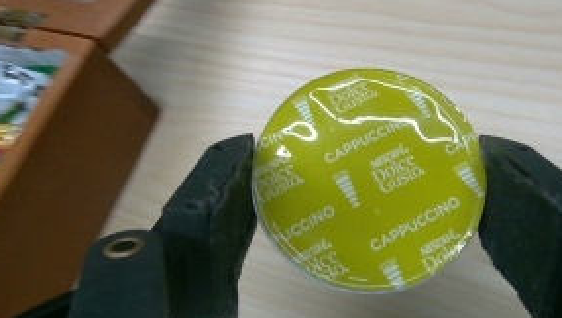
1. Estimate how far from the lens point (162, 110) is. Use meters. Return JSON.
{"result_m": 0.20}
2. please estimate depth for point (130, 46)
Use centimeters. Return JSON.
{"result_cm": 22}
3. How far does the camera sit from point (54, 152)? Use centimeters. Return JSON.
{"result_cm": 15}
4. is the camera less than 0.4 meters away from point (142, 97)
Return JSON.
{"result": true}
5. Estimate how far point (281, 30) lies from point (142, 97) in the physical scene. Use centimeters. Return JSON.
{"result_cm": 7}
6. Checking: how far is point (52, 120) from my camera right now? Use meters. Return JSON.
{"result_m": 0.15}
